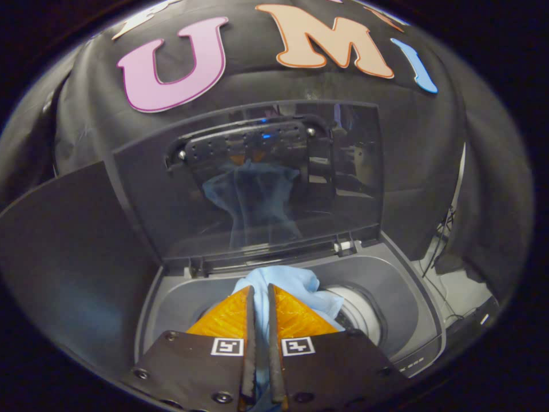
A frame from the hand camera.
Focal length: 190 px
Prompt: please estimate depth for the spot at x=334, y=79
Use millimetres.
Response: 295 millimetres

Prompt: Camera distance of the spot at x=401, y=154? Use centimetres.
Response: 40.4 centimetres

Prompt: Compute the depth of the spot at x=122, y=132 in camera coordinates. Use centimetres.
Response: 30.3 centimetres

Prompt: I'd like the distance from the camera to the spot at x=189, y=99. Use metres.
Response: 0.288 metres

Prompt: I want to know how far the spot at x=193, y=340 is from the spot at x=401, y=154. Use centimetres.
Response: 56.3 centimetres

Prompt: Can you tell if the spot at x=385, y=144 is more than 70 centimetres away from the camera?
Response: no

